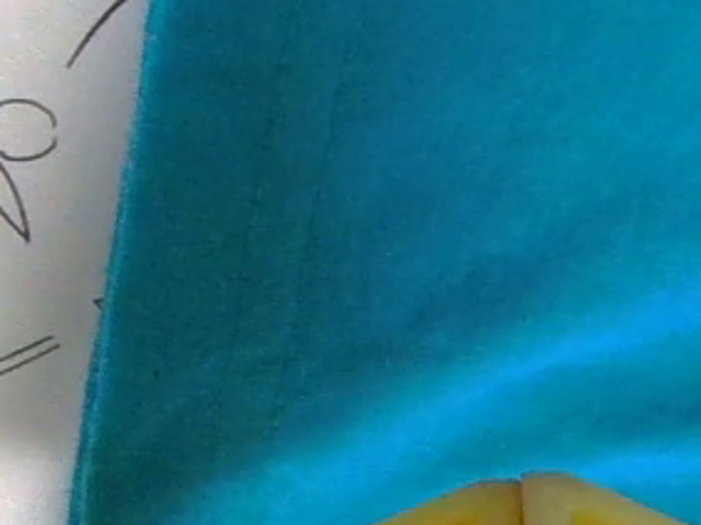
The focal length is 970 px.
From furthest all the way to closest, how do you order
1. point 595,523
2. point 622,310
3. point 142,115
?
point 622,310
point 142,115
point 595,523

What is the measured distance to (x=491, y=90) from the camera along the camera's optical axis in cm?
11.3

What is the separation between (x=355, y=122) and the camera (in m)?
0.11

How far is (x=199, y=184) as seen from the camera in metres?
0.11

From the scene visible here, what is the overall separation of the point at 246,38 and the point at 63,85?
0.02 metres

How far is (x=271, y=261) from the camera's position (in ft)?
0.37

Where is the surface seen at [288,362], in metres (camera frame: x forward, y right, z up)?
(0.118, -0.007, -0.012)

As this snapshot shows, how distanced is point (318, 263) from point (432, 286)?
1.5 centimetres

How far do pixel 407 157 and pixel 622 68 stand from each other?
0.03m

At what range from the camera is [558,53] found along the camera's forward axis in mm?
113

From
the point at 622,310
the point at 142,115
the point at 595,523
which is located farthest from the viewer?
the point at 622,310

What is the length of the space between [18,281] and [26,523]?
0.03 meters

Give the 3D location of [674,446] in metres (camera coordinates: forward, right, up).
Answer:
(0.139, 0.047, -0.027)

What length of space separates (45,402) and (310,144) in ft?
0.13

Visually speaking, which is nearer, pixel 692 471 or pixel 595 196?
pixel 595 196

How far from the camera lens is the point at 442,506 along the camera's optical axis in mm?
86

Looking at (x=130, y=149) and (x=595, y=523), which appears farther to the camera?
(x=130, y=149)

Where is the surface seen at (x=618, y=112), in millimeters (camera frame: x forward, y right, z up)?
(117, 33, 19)

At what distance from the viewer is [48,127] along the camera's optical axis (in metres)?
0.10

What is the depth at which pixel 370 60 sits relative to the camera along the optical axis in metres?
0.11

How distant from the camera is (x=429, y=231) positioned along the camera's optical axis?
11.8 cm

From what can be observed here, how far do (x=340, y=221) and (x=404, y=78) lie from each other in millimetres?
18
